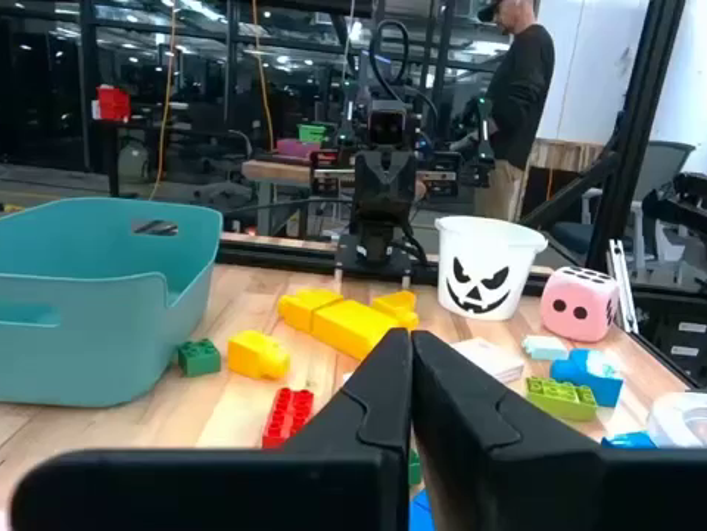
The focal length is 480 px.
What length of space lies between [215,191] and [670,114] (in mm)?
4074

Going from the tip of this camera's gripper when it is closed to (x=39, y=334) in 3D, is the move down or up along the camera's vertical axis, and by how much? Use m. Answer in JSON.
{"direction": "down", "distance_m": 0.030}

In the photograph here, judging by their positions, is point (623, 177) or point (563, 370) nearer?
point (563, 370)

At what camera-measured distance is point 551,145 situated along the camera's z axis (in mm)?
4731

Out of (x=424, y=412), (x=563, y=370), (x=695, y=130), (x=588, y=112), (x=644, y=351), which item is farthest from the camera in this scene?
(x=588, y=112)

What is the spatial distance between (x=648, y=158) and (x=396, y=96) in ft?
8.997

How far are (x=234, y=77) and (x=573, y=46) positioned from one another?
303.9 centimetres

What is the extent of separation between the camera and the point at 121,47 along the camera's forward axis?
14.409ft

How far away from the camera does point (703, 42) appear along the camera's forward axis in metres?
3.710

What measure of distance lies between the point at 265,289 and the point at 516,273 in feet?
1.127

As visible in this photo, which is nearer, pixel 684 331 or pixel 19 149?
pixel 684 331

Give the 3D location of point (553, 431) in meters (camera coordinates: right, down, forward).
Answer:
(0.026, 0.021, 0.060)

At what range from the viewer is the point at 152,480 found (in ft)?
0.114

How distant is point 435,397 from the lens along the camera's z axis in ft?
0.256

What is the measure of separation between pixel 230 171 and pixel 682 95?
4.036m

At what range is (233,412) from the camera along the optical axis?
401 millimetres

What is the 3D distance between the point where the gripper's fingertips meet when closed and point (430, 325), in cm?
51.3

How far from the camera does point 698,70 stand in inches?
147.78

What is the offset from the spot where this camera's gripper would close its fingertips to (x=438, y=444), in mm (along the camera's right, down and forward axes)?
(0, 9, -32)

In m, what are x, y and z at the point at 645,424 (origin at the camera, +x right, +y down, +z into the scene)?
(0.280, 0.152, 0.442)

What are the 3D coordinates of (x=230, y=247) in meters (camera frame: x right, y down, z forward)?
(-0.208, -0.031, 0.817)

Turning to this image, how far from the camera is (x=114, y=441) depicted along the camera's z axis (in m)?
0.355

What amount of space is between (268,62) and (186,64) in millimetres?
746

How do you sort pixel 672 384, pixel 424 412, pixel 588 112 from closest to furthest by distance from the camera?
pixel 424 412
pixel 672 384
pixel 588 112

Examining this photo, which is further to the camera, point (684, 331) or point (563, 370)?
point (684, 331)

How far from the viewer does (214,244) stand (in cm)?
55.7

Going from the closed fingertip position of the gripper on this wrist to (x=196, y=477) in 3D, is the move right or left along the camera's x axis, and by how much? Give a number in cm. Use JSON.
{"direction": "left", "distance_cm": 2.5}
